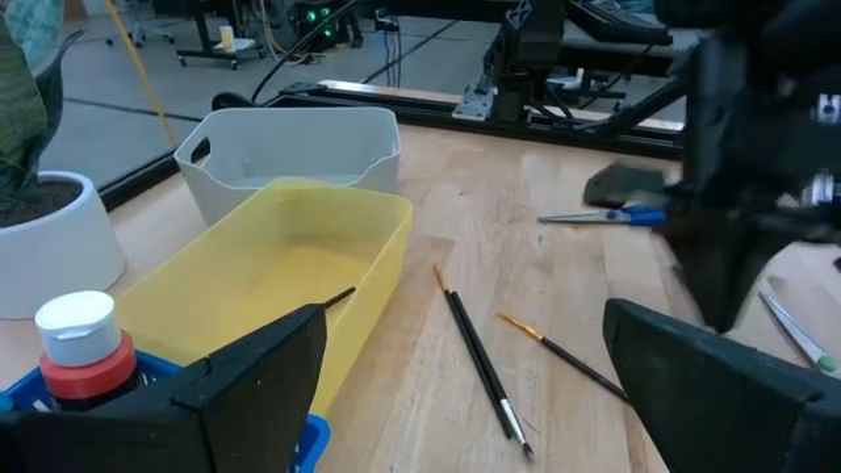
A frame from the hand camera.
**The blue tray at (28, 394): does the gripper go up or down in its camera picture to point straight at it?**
Down

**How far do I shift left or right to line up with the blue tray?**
Left by 7.7in

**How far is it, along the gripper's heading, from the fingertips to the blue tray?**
2.5in

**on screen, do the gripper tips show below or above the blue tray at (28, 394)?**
Above

